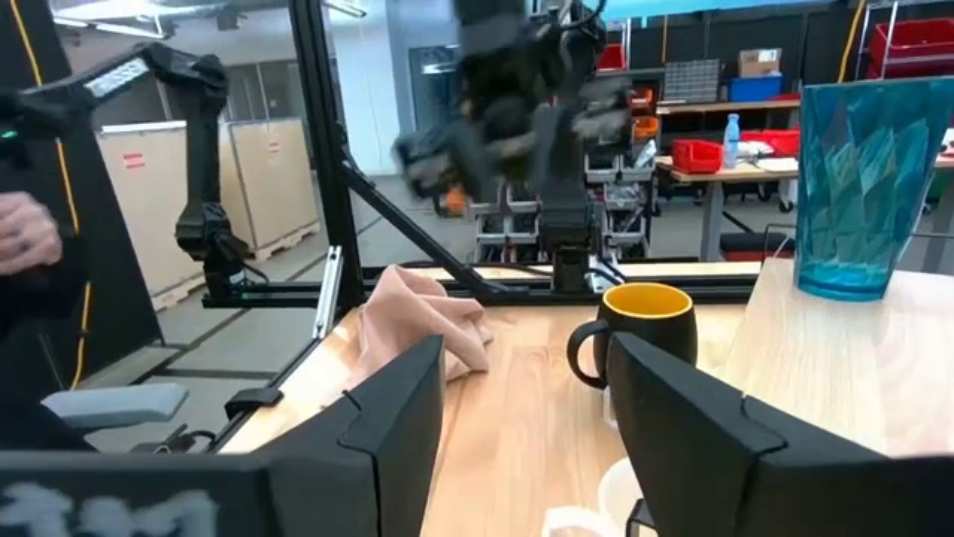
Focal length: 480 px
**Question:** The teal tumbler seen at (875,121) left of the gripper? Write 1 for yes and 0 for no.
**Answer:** 0

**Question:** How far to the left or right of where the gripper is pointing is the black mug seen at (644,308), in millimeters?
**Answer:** Right: 158mm

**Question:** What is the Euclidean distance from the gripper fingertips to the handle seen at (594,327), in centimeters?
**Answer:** ~38.2cm

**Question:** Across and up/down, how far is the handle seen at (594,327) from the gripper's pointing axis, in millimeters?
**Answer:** Right: 101mm, then down: 163mm

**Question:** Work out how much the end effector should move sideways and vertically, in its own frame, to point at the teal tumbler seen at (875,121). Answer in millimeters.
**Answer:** Right: 254mm, then up: 37mm

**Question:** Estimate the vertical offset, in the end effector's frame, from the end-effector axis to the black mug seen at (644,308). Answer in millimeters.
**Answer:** Down: 154mm

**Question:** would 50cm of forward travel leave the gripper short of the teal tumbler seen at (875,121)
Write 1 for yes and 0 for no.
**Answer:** 0

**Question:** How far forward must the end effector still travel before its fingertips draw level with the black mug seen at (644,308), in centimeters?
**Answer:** ~35.4cm

